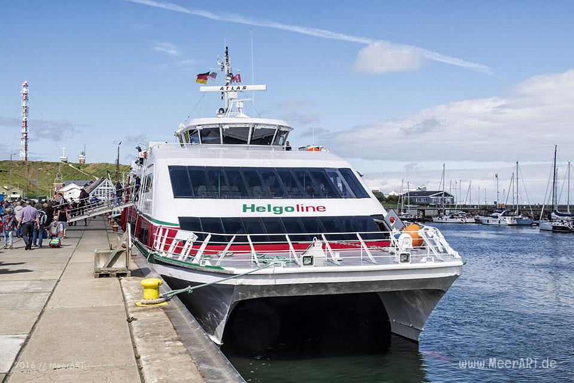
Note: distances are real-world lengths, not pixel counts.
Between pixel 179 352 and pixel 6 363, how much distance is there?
6.77 ft

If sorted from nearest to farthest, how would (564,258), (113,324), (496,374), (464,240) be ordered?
(113,324) < (496,374) < (564,258) < (464,240)

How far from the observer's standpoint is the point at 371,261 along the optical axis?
428 inches

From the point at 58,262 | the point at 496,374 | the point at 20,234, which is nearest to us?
the point at 496,374

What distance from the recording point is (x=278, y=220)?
13.1 metres

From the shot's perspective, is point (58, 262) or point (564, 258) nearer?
point (58, 262)

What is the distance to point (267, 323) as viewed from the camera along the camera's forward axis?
1419 centimetres

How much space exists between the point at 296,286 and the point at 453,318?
395 inches

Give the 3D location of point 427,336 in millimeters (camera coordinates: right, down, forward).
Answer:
(4015, 4135, 15938)

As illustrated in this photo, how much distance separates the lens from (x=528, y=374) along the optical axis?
12758 mm

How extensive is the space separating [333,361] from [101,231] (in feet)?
69.4

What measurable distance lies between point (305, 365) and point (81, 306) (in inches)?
191

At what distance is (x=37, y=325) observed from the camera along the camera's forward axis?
859 centimetres

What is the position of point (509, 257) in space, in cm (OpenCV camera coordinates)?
(1656, 487, 4138)

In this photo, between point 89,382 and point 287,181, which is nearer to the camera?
point 89,382

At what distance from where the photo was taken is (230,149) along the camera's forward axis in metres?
16.7

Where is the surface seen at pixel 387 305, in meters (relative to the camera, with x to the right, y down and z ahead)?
(2.33, 2.65, 12.94)

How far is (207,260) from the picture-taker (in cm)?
1072

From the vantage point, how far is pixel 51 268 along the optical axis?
14680mm

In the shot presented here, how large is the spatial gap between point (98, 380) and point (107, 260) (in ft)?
23.3

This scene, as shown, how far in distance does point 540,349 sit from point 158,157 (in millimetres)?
11362

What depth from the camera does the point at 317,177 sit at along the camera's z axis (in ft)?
47.4

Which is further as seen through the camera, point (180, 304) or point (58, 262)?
point (58, 262)
